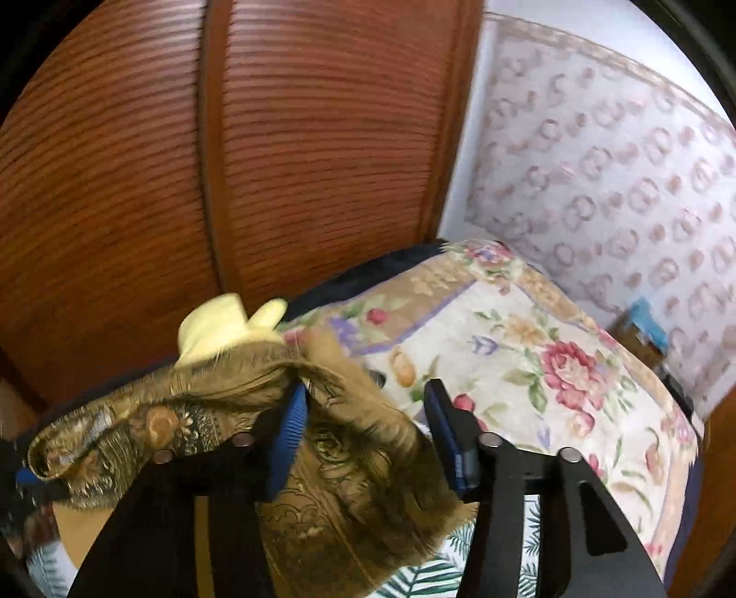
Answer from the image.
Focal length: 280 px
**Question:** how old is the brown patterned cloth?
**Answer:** can't tell from a photo

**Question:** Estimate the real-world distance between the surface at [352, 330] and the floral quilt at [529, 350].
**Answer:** 19.7 inches or so.

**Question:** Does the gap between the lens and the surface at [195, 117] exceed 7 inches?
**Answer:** Yes.

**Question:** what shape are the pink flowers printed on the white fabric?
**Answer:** they're roundish blooms with layered, ruffled petals.

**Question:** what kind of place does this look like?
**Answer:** it looks like an indoor room, maybe a bedroom, with wooden slatted panels along one side.

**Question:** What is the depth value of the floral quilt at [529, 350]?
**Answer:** It's about 27.7 inches away.

